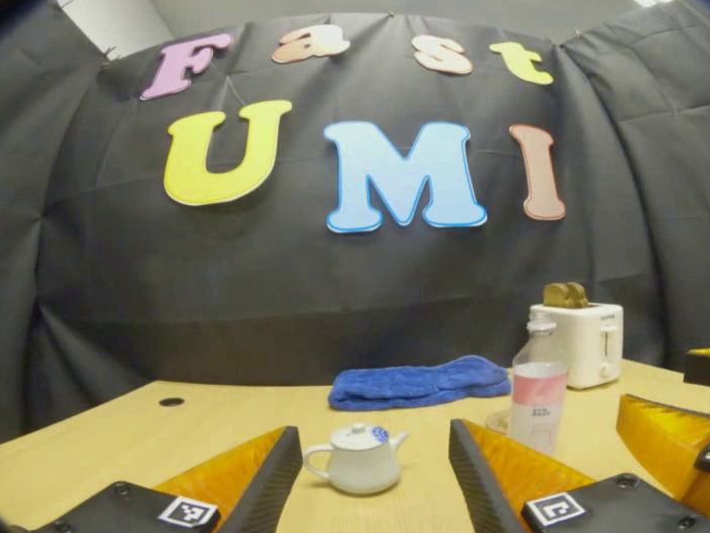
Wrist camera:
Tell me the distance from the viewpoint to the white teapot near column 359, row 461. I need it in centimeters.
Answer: Depth: 25.8 centimeters.
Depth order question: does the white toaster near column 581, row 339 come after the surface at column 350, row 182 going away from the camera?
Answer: Nope.
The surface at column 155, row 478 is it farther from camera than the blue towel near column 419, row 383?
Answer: Nope.
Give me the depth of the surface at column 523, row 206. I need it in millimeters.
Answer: Depth: 740 millimeters.
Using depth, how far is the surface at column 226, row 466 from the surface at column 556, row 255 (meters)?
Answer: That's roughly 0.861 meters.
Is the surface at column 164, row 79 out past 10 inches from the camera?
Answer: Yep.
